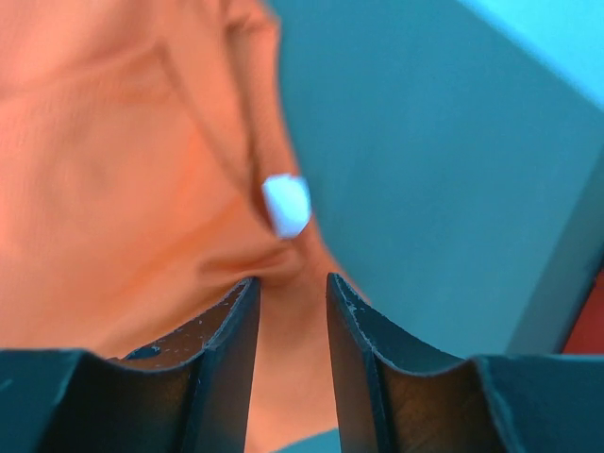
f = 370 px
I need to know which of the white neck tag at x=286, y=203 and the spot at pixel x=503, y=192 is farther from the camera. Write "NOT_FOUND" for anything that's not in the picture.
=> The spot at pixel x=503, y=192.
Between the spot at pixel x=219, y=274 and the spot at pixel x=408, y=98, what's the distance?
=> 0.125 metres.
